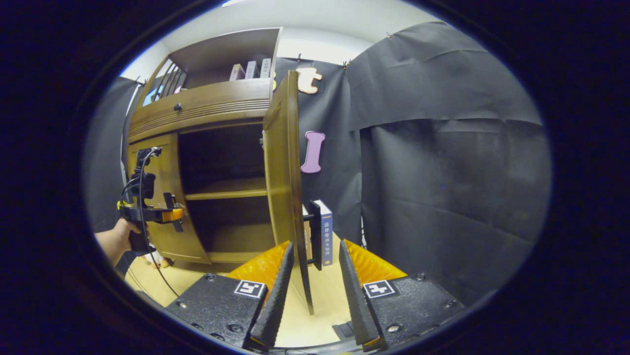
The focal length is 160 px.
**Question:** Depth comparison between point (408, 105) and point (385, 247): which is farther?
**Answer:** Point (385, 247)

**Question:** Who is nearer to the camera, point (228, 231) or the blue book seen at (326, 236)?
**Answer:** The blue book seen at (326, 236)

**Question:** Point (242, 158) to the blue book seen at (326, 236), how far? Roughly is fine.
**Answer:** 51 cm

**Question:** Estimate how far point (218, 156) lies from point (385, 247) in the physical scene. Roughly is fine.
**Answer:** 101 cm

